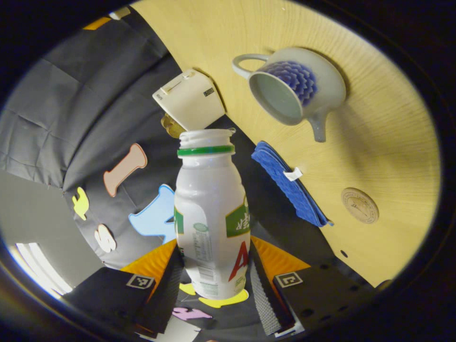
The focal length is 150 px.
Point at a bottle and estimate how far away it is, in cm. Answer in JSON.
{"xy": [210, 202], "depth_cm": 9.4}
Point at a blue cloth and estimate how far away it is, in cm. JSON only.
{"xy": [265, 156], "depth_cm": 43.1}
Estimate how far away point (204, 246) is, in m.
0.096
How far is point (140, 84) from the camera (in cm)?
40.3
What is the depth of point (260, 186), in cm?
53.5
